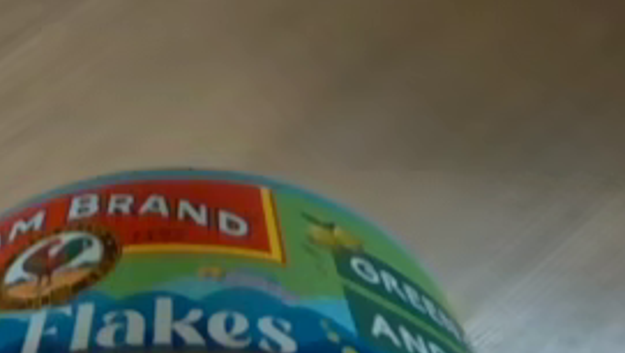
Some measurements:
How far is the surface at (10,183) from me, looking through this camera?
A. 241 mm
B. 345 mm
A. 241 mm
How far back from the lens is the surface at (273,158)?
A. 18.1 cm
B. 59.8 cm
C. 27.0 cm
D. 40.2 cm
C. 27.0 cm
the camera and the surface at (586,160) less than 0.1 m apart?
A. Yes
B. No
B. No
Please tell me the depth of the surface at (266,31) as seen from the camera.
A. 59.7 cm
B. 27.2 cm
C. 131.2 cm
B. 27.2 cm
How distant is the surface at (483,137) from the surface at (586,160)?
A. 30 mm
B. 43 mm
B. 43 mm
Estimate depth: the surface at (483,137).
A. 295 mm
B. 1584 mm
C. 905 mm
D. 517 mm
A. 295 mm
